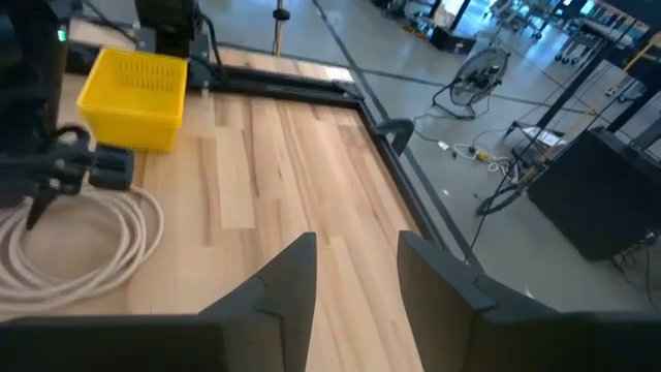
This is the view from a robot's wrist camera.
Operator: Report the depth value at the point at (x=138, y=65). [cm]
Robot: ~50.3 centimeters
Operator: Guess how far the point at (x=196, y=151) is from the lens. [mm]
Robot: ~493 millimeters
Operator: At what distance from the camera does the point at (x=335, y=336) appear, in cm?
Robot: ~36.4 centimeters
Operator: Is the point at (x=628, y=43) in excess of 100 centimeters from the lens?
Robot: yes
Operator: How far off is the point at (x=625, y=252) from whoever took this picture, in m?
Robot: ~2.165 meters
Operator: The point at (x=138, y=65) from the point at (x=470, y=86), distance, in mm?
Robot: ~2942 millimeters
